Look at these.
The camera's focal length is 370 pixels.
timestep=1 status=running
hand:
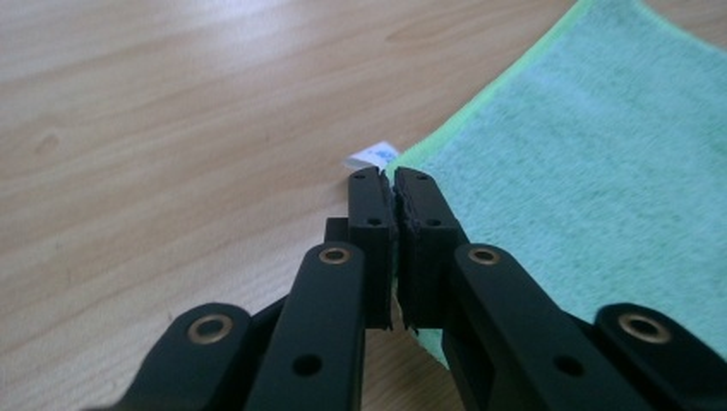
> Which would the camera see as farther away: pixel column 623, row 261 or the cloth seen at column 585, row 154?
the cloth seen at column 585, row 154
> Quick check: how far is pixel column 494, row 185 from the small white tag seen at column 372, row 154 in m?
approximately 0.052m
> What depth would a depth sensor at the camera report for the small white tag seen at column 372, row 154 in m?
approximately 0.155m
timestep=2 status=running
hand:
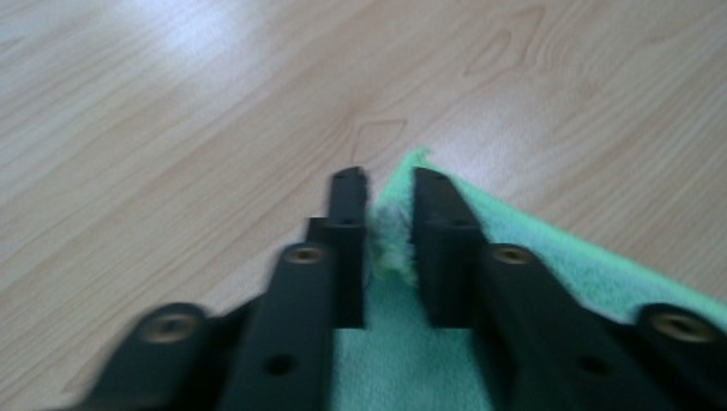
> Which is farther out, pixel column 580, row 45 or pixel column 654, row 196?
pixel column 580, row 45
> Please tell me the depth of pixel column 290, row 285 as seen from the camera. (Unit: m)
approximately 0.068m
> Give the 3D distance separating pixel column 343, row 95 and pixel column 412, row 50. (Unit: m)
approximately 0.041m
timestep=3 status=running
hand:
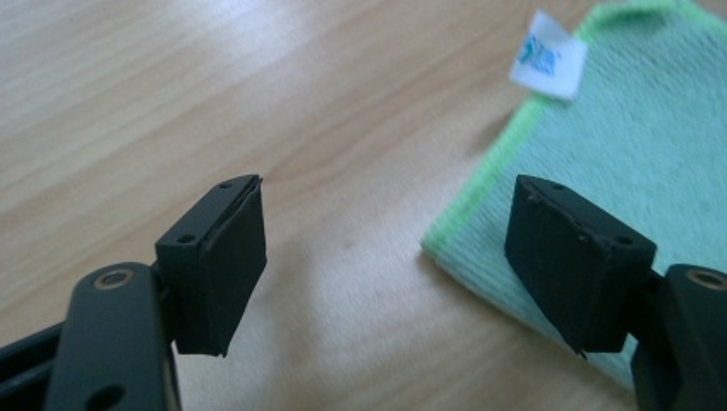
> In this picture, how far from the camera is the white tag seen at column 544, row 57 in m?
approximately 0.119m
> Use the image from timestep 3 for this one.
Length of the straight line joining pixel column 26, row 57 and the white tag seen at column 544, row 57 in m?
approximately 0.214m
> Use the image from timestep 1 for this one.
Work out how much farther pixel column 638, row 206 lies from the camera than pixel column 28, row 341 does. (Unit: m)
approximately 0.046m
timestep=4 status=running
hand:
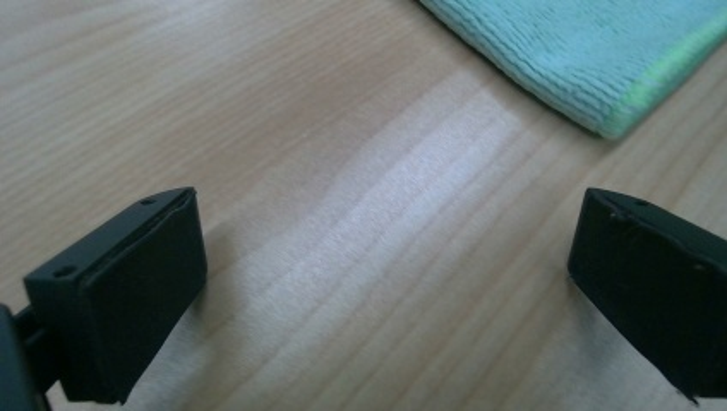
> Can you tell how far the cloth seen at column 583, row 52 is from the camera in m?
approximately 0.117m
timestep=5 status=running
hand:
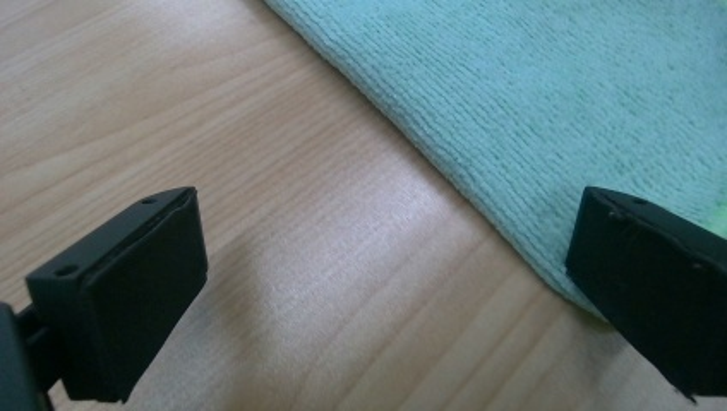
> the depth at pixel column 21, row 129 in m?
approximately 0.124m
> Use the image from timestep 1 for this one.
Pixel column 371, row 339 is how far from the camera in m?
approximately 0.122m
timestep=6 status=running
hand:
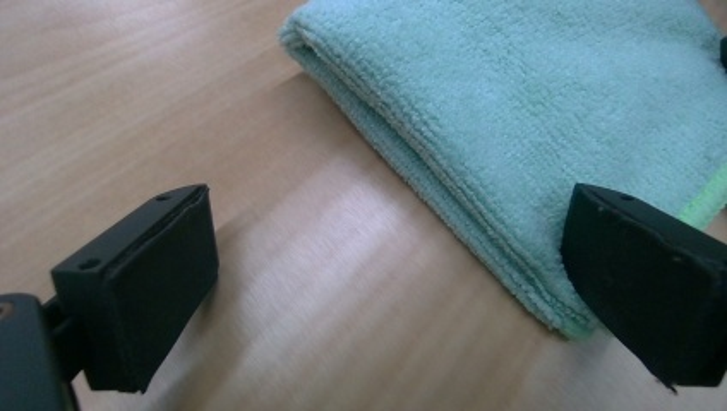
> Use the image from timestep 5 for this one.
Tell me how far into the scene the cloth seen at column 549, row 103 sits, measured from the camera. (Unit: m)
approximately 0.105m
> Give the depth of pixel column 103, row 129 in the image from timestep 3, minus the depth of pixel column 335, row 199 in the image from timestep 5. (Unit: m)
0.035m
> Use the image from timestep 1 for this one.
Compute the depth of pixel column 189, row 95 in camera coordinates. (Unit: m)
approximately 0.160m
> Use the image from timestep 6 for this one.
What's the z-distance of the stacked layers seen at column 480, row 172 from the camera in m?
approximately 0.088m
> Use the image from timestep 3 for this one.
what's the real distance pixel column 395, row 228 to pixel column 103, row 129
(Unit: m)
approximately 0.121m
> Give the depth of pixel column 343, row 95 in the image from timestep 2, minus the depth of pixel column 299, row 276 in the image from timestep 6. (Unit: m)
0.069m
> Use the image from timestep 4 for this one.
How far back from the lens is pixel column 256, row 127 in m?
approximately 0.112m
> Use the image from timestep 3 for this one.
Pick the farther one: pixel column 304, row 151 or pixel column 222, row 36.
pixel column 222, row 36
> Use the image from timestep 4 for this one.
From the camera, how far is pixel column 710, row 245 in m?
approximately 0.060m
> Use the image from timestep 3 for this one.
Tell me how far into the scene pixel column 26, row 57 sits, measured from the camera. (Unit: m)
approximately 0.164m
